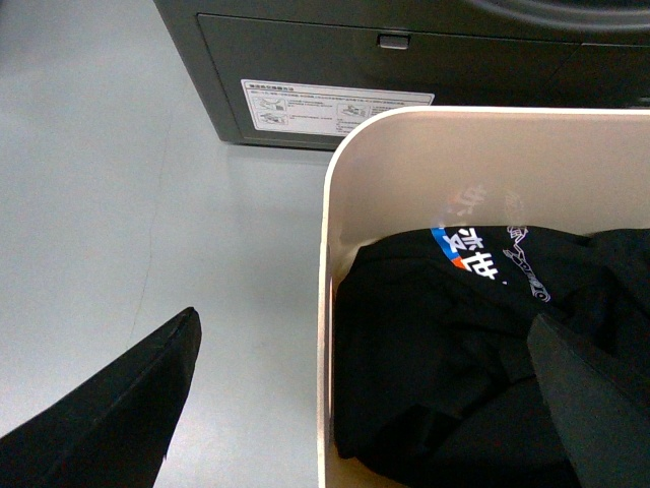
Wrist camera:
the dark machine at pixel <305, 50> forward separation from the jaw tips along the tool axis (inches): 8.9
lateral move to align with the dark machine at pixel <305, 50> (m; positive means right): -0.023
